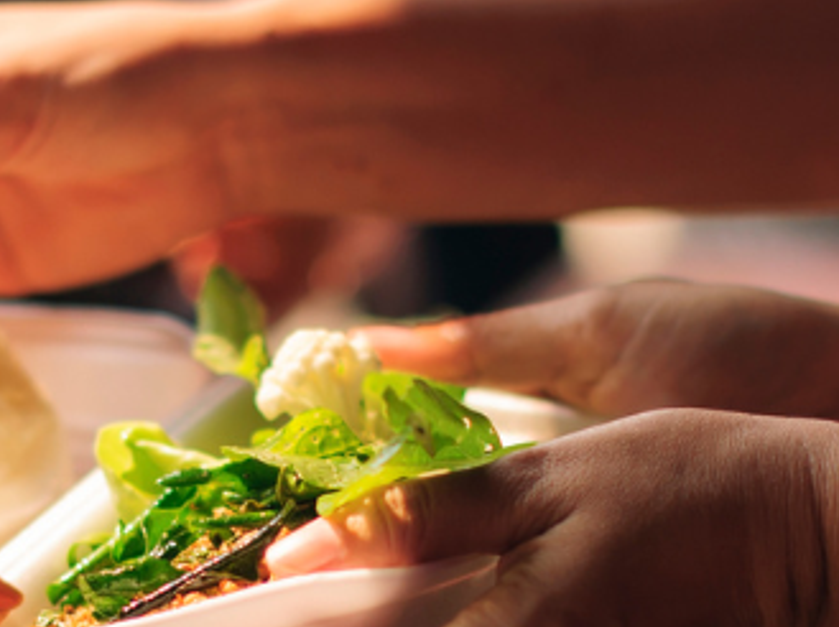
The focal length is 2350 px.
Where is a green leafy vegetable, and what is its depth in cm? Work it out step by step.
Location: (256, 477)
Edges: (47, 595), (455, 391)
Apparent size = √((455 - 47)² + (595 - 391)²) = 456 px
True size ≈ 9.6 cm
Depth = focal length · true size / apparent size = 2350 · 9.6 / 456 = 49.5 cm
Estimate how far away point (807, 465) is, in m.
0.46
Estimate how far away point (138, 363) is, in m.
0.65
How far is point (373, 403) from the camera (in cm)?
50.1
